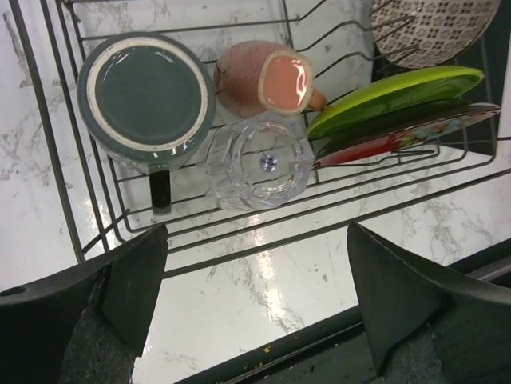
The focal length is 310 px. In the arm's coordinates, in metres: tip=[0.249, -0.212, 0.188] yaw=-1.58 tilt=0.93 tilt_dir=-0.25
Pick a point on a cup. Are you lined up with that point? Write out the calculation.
Cup: at (148, 92)
Going straight down, the gripper lands at: (205, 214)
Gap right in the picture ≈ -0.051 m
Gap up in the picture ≈ 0.082 m
Picture right, in the arm's axes = (cos(yaw), sin(yaw)) = (cos(-1.58), sin(-1.58)) = (-0.009, -1.000)
Picture up, in the arm's axes = (-sin(yaw), cos(yaw)) = (1.000, -0.009)
Move = gap right * picture right + gap up * picture up = -0.051 * (-0.009, -1.000) + 0.082 * (1.000, -0.009) = (0.082, 0.050) m
Target = tip + move = (0.249, -0.212) + (0.082, 0.050) = (0.331, -0.162) m
Distance to move = sqrt(0.082^2 + 0.050^2) = 0.096 m
Lined up (within 0.02 m)? 0.096 >= 0.02, so no
